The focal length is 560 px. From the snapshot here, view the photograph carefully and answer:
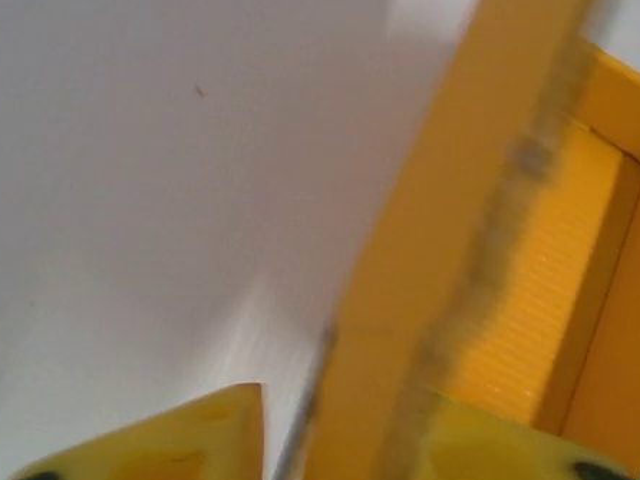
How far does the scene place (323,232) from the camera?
0.744 feet

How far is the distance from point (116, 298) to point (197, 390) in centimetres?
4.4

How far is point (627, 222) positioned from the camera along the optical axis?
0.837 feet

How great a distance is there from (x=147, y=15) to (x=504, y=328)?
192 mm

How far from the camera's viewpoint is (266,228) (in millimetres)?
221

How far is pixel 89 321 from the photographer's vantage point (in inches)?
7.86

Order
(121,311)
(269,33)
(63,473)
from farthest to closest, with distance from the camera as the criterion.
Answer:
(269,33), (121,311), (63,473)

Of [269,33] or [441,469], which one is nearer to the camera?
[441,469]

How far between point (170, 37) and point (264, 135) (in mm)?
55

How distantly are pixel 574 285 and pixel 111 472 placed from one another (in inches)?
8.78

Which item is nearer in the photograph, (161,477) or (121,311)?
(161,477)

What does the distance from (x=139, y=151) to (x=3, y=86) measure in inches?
2.17

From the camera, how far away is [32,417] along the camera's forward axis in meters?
0.191

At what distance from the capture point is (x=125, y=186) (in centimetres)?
20.8

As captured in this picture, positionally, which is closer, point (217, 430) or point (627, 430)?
point (217, 430)

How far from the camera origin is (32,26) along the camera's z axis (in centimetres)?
20.6

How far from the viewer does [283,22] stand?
0.234m

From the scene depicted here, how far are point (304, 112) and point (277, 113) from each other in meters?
0.012

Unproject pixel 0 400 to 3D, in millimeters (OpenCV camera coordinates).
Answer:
(-109, 55, 189)

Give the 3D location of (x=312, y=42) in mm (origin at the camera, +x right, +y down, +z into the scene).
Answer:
(-3, -85, 236)

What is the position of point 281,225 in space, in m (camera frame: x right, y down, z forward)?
(-0.015, -0.006, 0.223)

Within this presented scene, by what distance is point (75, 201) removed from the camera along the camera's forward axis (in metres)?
0.203

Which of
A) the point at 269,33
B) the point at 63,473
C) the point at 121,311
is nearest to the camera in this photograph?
the point at 63,473
